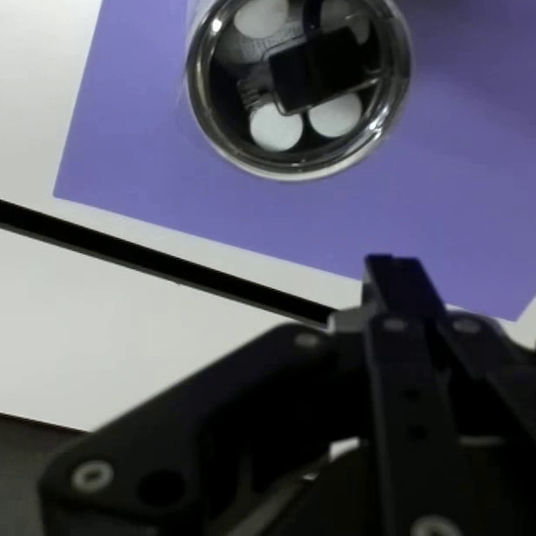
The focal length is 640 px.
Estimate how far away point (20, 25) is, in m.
0.31
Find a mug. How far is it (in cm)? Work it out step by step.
Location: (299, 48)
Edge pixels: (185, 70), (406, 25)
Size in the image = sqrt((406 - 185)**2 + (70 - 25)**2) = 226 px
Physical size ~ 8.1 cm
Distance = focal length * physical size / size in the image = 640 * 8.1 / 226 = 22.9 cm
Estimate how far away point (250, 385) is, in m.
0.11
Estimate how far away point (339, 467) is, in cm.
9.2
